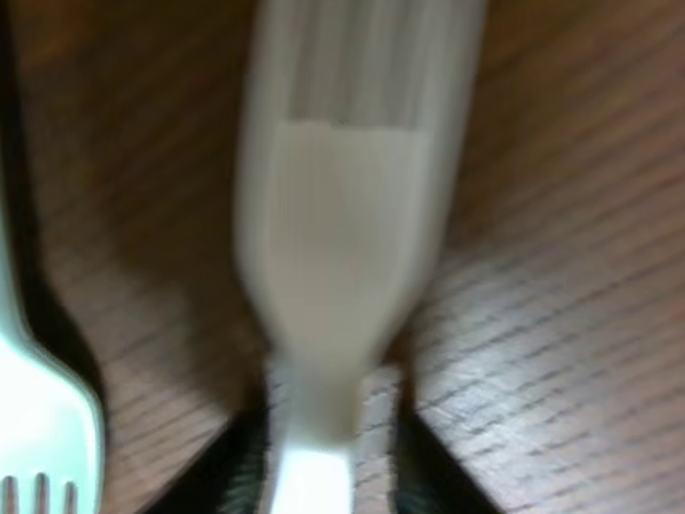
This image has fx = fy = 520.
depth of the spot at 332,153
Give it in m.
0.071 m
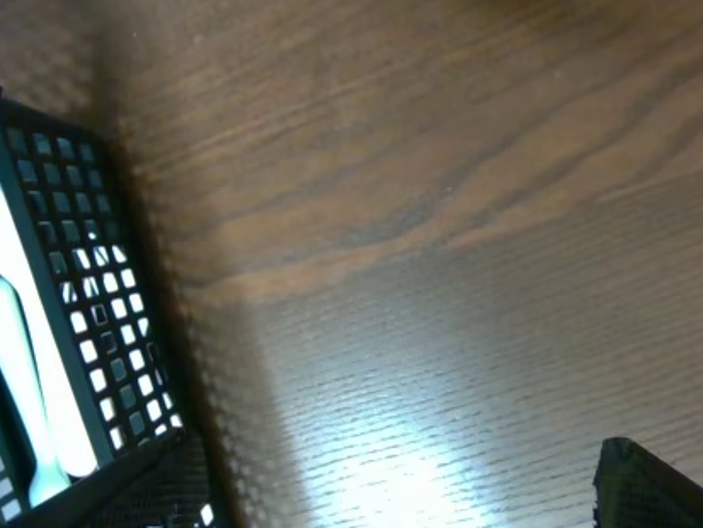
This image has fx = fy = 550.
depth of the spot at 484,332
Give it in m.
0.261 m
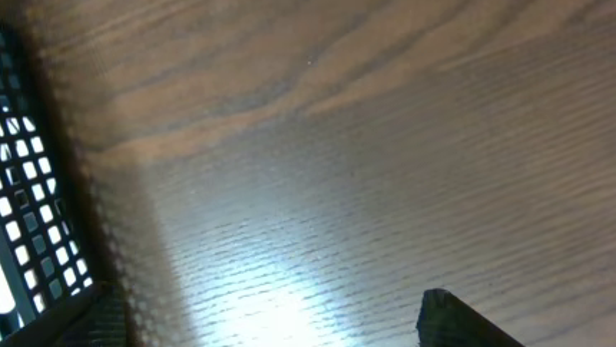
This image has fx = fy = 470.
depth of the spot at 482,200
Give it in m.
0.266 m
